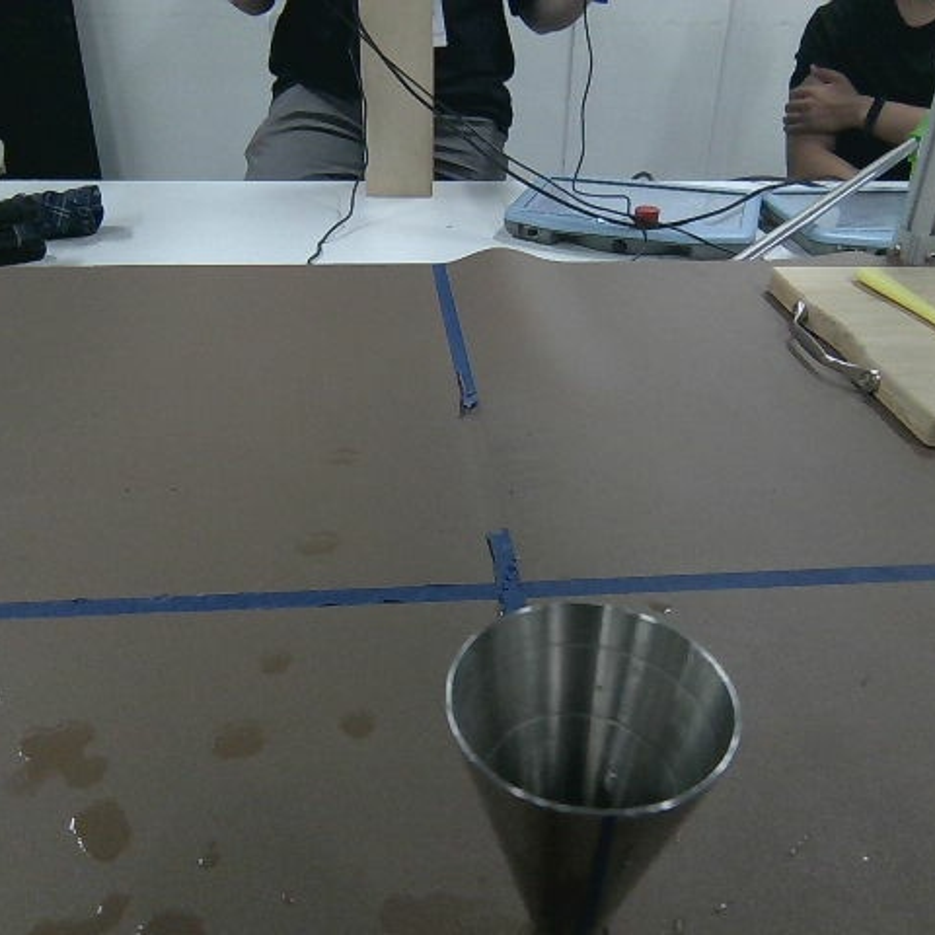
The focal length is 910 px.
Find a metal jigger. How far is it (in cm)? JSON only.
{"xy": [593, 721], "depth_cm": 17.2}
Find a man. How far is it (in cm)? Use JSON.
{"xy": [308, 137], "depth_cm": 140.3}
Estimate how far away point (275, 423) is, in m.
0.473
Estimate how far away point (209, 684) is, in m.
0.311
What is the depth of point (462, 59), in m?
1.515
